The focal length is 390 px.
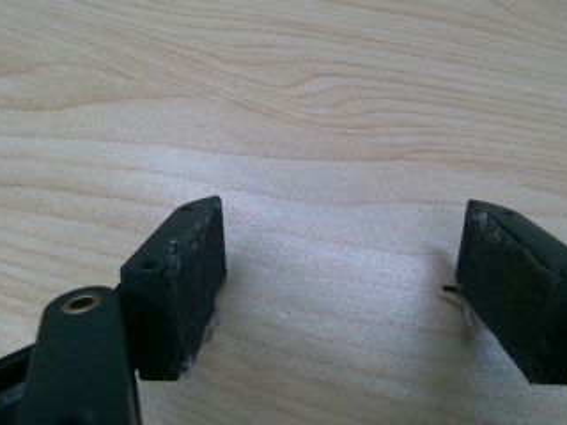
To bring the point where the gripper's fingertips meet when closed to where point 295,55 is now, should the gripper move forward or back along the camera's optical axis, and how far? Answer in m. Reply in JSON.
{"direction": "forward", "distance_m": 0.034}

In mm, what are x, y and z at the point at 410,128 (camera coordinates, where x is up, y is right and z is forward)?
(28, 43, 126)

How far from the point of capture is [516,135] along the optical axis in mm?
123

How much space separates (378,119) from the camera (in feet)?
0.422

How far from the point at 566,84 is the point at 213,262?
0.459 ft

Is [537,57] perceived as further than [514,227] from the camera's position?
Yes

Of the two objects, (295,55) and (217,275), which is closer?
(217,275)

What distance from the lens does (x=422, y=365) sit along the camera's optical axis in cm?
9.2

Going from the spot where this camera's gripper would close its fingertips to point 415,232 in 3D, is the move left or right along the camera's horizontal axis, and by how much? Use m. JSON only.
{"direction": "right", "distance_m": 0.021}

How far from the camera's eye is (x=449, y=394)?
0.089 metres

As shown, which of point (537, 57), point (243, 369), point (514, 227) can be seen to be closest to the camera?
point (514, 227)

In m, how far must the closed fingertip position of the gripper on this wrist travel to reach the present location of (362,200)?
0.014

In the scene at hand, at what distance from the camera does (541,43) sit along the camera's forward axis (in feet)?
0.470

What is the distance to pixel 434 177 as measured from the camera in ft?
0.383

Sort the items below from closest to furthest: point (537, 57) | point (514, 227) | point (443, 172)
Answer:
point (514, 227) < point (443, 172) < point (537, 57)

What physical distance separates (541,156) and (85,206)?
0.143 meters

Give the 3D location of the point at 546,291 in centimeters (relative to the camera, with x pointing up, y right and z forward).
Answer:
(-1.3, 4.4, 6.1)

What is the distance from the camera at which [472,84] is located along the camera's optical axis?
13.5cm

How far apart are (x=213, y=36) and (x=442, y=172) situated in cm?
10.2

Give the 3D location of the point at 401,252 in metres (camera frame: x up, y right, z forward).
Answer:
(-0.011, 0.033, 0.106)

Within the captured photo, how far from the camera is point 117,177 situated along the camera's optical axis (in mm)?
123

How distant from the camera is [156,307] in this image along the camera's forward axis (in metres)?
0.066

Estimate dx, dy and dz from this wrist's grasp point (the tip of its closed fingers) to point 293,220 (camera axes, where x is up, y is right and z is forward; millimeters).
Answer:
(6, -14, 1)

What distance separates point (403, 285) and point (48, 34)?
163 millimetres

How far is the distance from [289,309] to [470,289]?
4.6 cm

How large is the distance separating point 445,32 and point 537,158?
0.210 ft

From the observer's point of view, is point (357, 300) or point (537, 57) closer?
point (357, 300)
